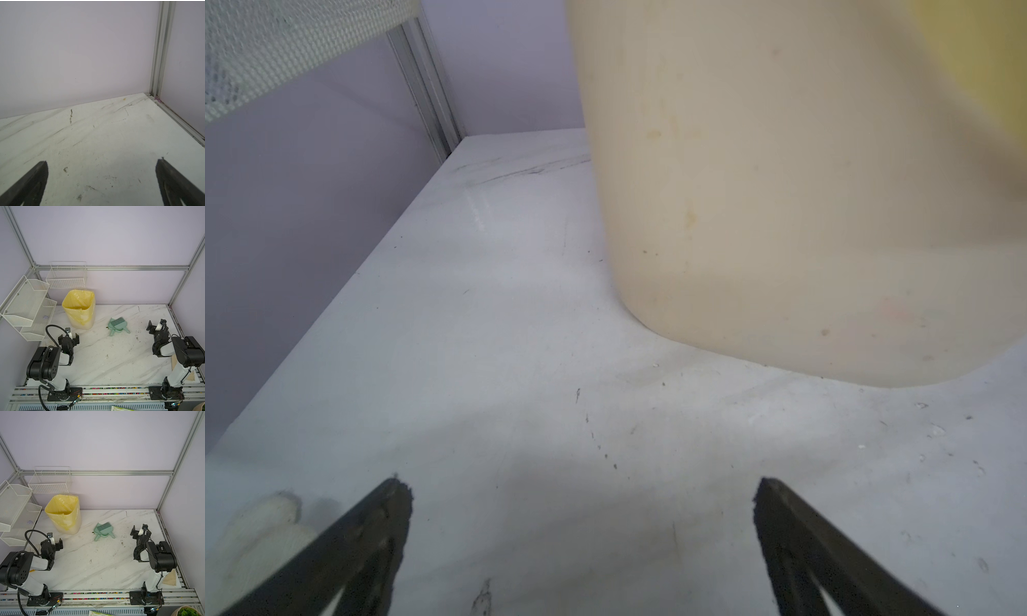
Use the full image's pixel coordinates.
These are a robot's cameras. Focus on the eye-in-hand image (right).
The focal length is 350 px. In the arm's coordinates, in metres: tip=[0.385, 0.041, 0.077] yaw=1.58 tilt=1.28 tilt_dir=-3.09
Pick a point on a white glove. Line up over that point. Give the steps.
White glove: at (255, 553)
Spot straight below the gripper: (604, 560)
Error right in the picture ≈ -0.148 m
Error up in the picture ≈ 0.007 m
Picture right, in the arm's axes = (cos(yaw), sin(yaw)) = (cos(1.58), sin(1.58)) = (-0.009, 1.000)
Picture up, in the arm's axes = (-sin(yaw), cos(yaw)) = (-1.000, -0.009)
Move = error right * picture right + error up * picture up = -0.148 * (-0.009, 1.000) + 0.007 * (-1.000, -0.009) = (-0.006, -0.148) m
Target = tip + move = (0.385, 0.041) + (-0.006, -0.148) = (0.379, -0.107) m
Length of the move = sqrt((-0.006)^2 + (-0.148)^2) = 0.148 m
Already lined up (within 0.02 m)? 0.148 >= 0.02, so no
